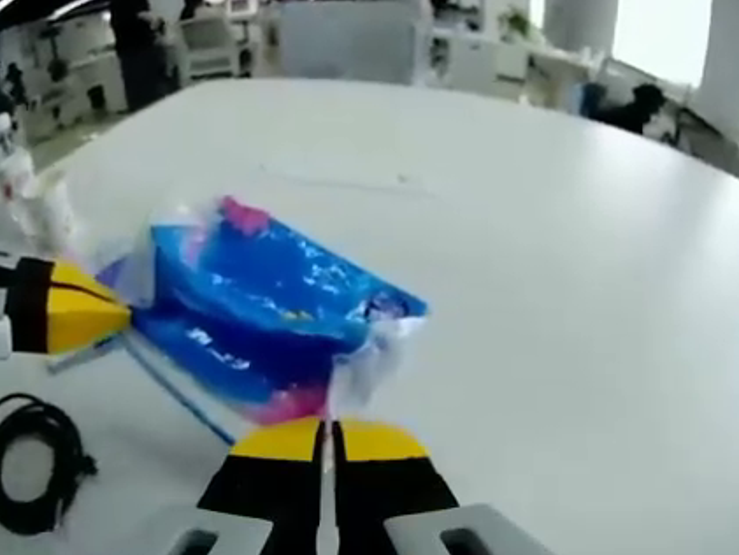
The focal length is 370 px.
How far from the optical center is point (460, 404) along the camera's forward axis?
0.244 m

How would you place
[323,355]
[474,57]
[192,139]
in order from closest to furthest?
[323,355] < [192,139] < [474,57]

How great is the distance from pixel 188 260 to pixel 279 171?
34.7cm

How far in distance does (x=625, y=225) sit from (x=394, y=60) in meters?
0.962

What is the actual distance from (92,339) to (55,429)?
13.3 centimetres

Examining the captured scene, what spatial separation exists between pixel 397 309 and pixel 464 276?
0.193m

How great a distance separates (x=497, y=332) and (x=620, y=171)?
1.768 feet

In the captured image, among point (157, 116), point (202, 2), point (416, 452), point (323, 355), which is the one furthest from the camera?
point (202, 2)

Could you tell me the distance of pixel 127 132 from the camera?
2.098 ft

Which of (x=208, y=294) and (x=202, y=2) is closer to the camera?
(x=208, y=294)

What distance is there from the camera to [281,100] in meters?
0.761

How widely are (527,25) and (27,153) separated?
3550 millimetres

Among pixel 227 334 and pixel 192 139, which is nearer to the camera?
pixel 227 334

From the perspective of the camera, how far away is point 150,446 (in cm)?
19.8

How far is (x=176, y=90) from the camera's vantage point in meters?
2.885

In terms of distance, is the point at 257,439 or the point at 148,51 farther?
the point at 148,51

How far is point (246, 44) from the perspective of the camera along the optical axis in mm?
2600

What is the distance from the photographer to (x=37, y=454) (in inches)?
6.56

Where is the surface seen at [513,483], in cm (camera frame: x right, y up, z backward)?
(9.5, -13.1, -19.9)

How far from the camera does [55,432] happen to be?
0.590 ft

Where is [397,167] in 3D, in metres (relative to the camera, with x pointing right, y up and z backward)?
(0.042, 0.153, -0.506)

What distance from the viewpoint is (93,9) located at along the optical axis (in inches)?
120.91

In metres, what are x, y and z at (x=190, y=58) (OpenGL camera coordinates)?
(-1.340, 1.694, -2.266)
